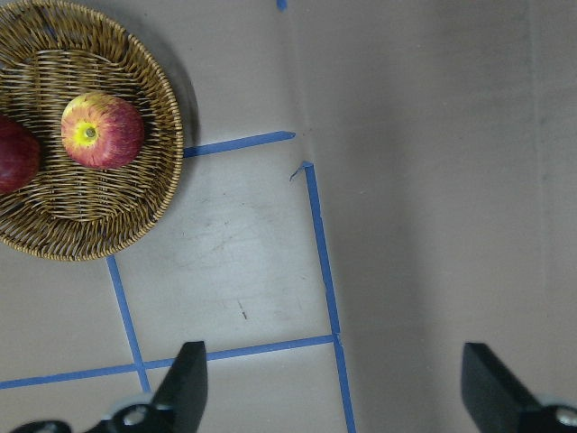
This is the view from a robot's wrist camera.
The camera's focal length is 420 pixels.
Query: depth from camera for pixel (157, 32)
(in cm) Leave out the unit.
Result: 41.6
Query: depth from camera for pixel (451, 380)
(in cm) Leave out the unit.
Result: 50.0
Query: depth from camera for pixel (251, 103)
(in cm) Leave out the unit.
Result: 43.1
